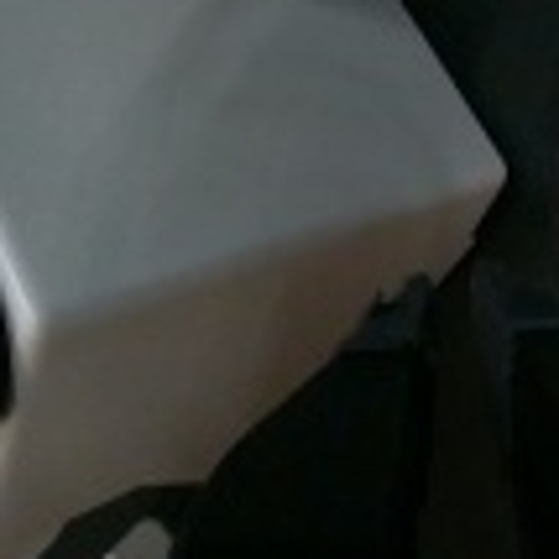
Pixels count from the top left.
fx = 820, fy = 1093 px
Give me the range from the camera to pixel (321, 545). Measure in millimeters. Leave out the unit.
77
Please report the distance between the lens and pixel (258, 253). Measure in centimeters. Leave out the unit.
17.2
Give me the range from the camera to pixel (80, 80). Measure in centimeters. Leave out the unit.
17.0
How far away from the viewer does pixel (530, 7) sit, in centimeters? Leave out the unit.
24.6
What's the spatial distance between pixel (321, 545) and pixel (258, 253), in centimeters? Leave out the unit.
9.8
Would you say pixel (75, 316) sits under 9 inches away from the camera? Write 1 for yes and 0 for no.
1
